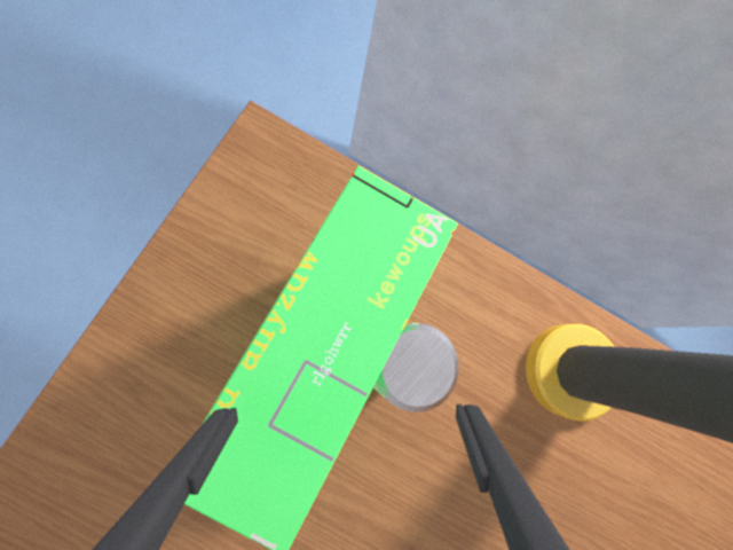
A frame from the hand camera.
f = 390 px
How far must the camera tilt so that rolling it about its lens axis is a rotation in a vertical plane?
78 deg
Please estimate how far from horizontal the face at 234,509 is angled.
0 deg
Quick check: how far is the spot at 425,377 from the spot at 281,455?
0.10 metres
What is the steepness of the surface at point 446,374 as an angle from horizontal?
0 deg
